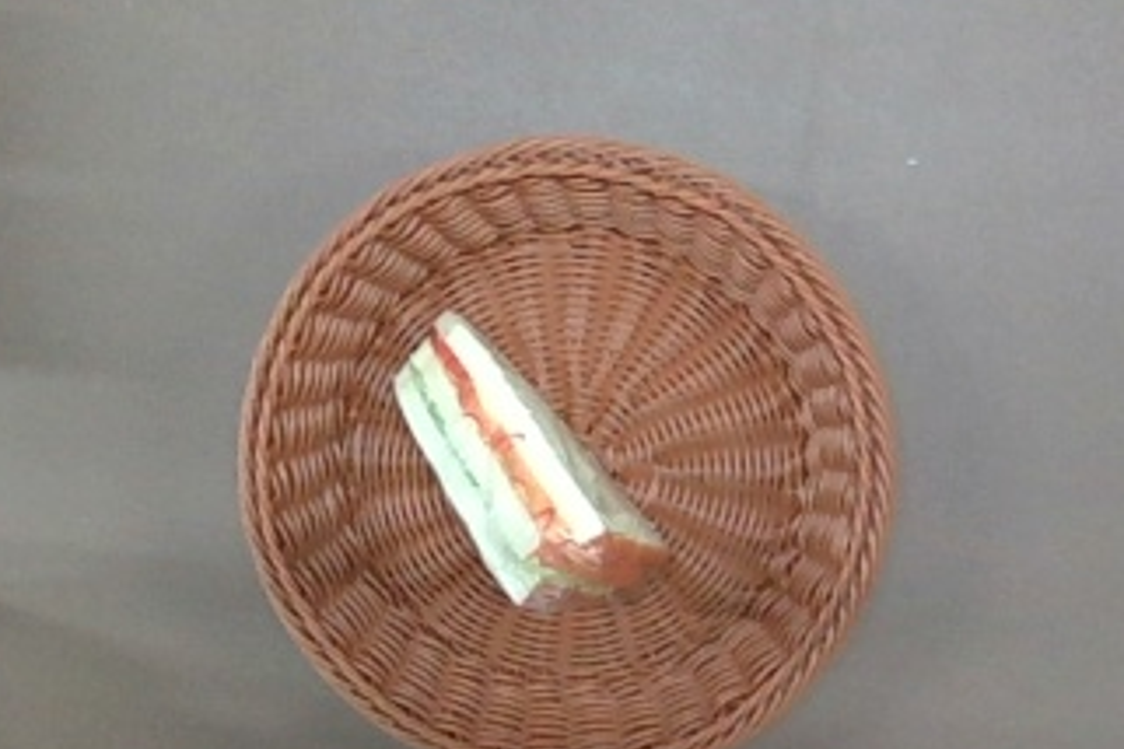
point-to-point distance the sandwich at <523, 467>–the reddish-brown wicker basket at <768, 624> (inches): 6
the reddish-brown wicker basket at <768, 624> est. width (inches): 11
